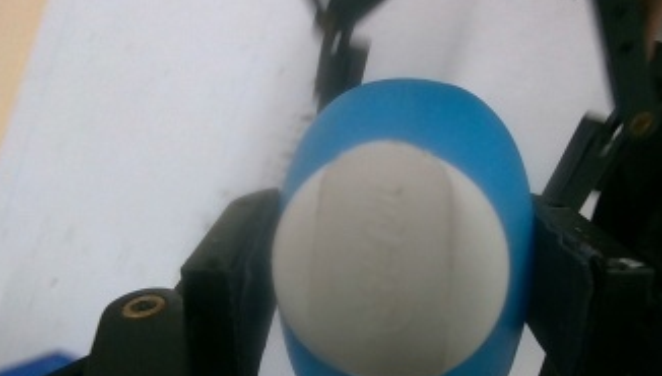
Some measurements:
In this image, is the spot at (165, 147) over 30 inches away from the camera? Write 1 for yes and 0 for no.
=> 0
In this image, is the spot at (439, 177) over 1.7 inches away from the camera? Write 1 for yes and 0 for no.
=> 1
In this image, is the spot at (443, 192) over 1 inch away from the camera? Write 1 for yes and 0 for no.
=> 1
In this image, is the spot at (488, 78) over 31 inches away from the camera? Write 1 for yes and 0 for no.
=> 0
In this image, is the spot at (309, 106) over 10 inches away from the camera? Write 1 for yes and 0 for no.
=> 1
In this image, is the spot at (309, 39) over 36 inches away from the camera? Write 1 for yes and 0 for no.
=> 0
